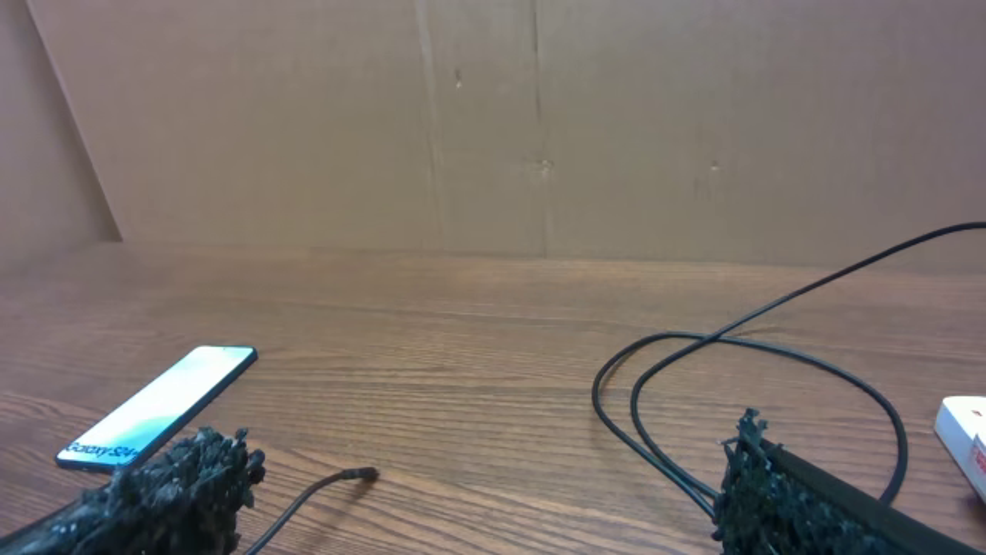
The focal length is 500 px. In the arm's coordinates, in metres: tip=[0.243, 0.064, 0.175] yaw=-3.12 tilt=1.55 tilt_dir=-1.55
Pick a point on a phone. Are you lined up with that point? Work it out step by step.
Phone: pixel (117, 444)
Going straight down, the gripper lands: below the picture
Error right in the picture ≈ -0.314 m
Error up in the picture ≈ 0.225 m
Picture right, in the arm's axes = (cos(yaw), sin(yaw)) = (cos(-3.12), sin(-3.12)) = (-1.000, -0.022)
Picture up, in the arm's axes = (-sin(yaw), cos(yaw)) = (0.022, -1.000)
Move = error right × picture right + error up × picture up = -0.314 × (-1.000, -0.022) + 0.225 × (0.022, -1.000) = (0.319, -0.218) m
New position = tip + move = (0.243, 0.064) + (0.319, -0.218) = (0.562, -0.154) m
Length of the move = √(0.319² + (-0.218)²) = 0.386 m
Lined up (within 0.02 m)? 0.386 ≥ 0.02, so no
